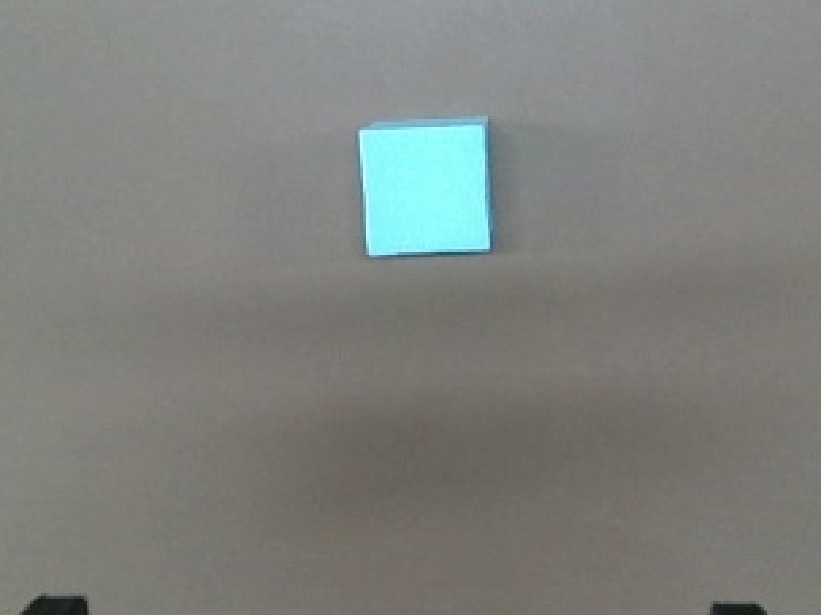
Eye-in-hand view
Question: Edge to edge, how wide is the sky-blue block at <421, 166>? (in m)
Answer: 0.058 m.

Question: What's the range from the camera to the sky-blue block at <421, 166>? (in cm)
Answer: 49.1 cm.

